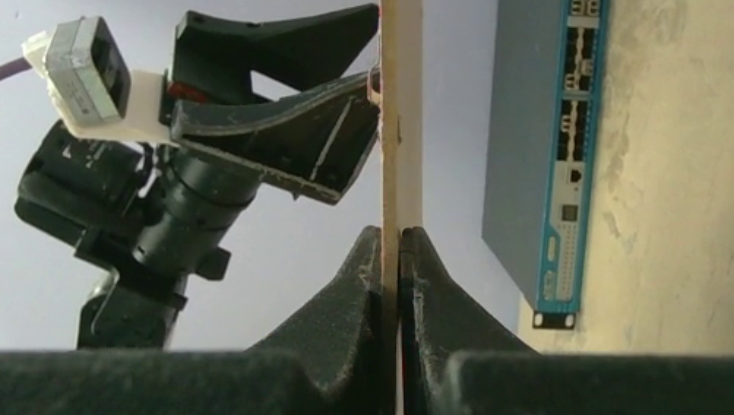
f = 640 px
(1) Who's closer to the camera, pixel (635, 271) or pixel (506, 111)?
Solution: pixel (635, 271)
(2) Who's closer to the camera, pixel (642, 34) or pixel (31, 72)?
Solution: pixel (642, 34)
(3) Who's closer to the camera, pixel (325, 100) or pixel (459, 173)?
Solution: pixel (325, 100)
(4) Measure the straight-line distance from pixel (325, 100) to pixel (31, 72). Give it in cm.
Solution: 71.2
